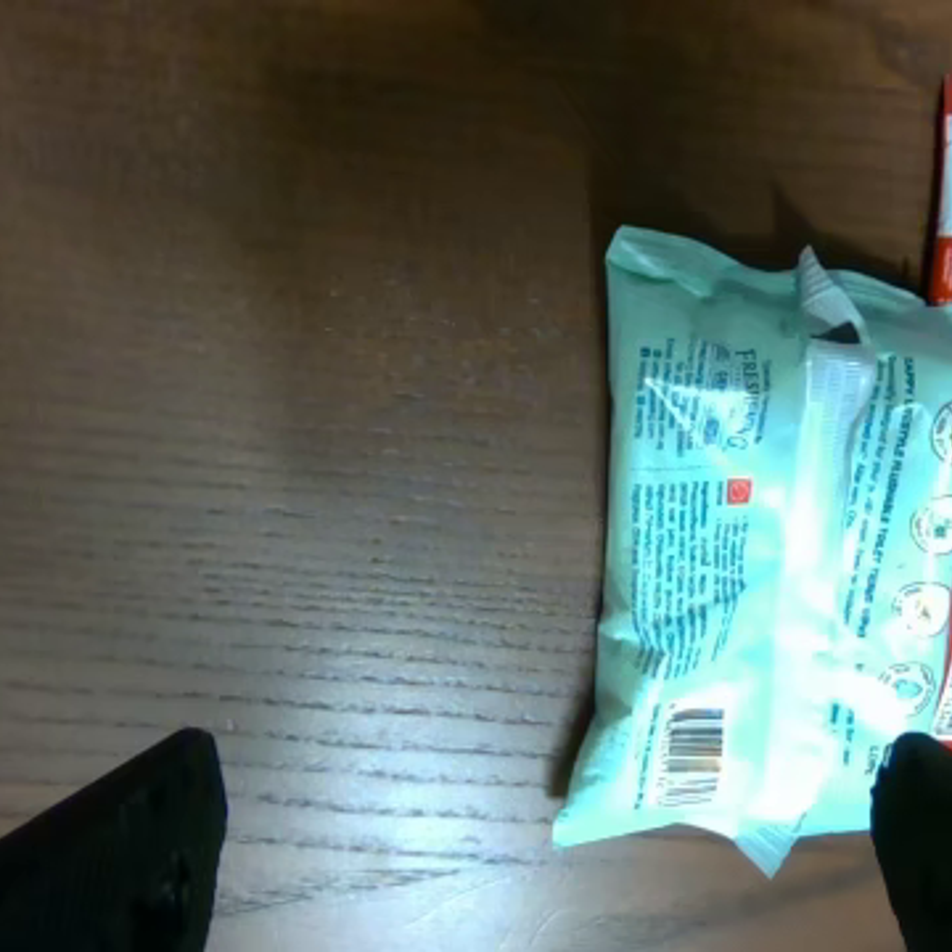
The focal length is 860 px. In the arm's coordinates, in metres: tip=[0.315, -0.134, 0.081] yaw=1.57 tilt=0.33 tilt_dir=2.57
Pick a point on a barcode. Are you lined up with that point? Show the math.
Barcode: pixel (691, 741)
Where the gripper would land: (461, 561)
Gap right in the image ≈ 0.046 m
Gap up in the image ≈ -0.036 m
Image right, in the arm's axes = (cos(yaw), sin(yaw)) = (cos(1.57), sin(1.57)) = (0.001, 1.000)
Image up, in the arm's axes = (-sin(yaw), cos(yaw)) = (-1.000, 0.001)
Move = gap right × image right + gap up × image up = 0.046 × (0.001, 1.000) + (-0.036) × (-1.000, 0.001) = (0.036, 0.046) m
New position = tip + move = (0.315, -0.134) + (0.036, 0.046) = (0.351, -0.088) m
Distance to move = √(0.036² + 0.046²) = 0.058 m
Lined up (within 0.02 m)? 0.058 ≥ 0.02, so no
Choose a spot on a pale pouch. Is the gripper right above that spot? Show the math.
Pale pouch: pixel (739, 392)
Where the gripper would land: (461, 561)
Gap right in the image ≈ 0.050 m
Gap up in the image ≈ 0.037 m
Image right, in the arm's axes = (cos(yaw), sin(yaw)) = (cos(1.57), sin(1.57)) = (0.001, 1.000)
Image up, in the arm's axes = (-sin(yaw), cos(yaw)) = (-1.000, 0.001)
Move = gap right × image right + gap up × image up = 0.050 × (0.001, 1.000) + 0.037 × (-1.000, 0.001) = (-0.037, 0.050) m
New position = tip + move = (0.315, -0.134) + (-0.037, 0.050) = (0.278, -0.084) m
Distance to move = √((-0.037)² + 0.050²) = 0.062 m
Lined up (within 0.02 m)? 0.062 ≥ 0.02, so no
